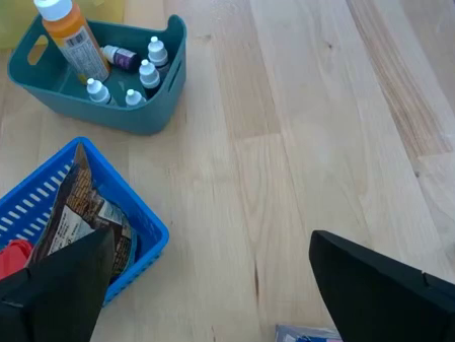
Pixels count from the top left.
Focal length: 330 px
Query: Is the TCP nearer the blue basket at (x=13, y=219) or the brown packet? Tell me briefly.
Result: It's the brown packet that's closer.
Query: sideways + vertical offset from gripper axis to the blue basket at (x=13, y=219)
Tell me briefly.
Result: The gripper should go 5.7 inches left and 2.3 inches down.
